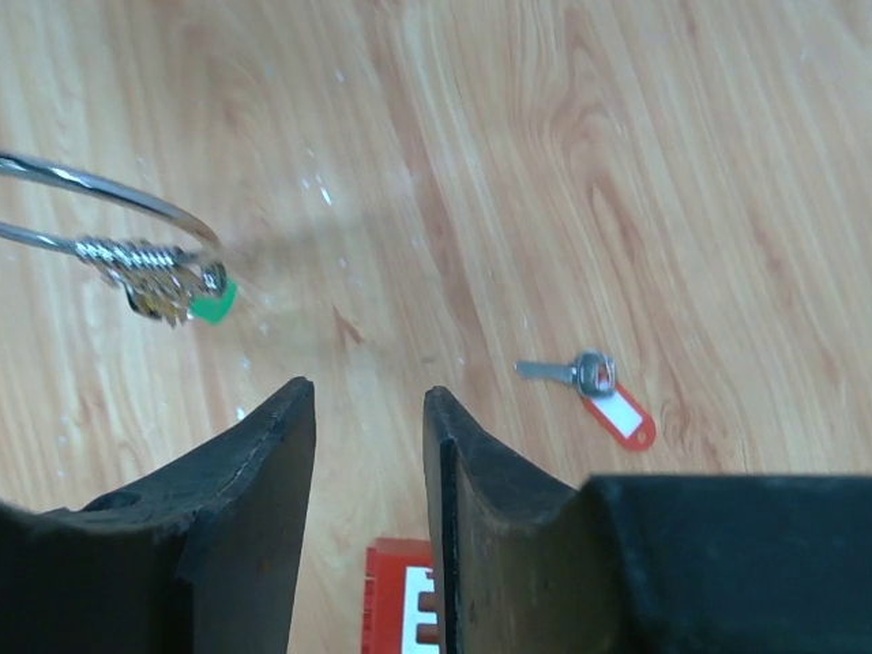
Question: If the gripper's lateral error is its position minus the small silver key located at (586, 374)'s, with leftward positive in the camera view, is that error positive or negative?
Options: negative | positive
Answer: positive

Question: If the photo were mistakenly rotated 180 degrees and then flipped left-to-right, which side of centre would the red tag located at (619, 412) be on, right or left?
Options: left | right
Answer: right

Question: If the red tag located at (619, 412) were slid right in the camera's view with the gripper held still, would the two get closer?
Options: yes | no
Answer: no

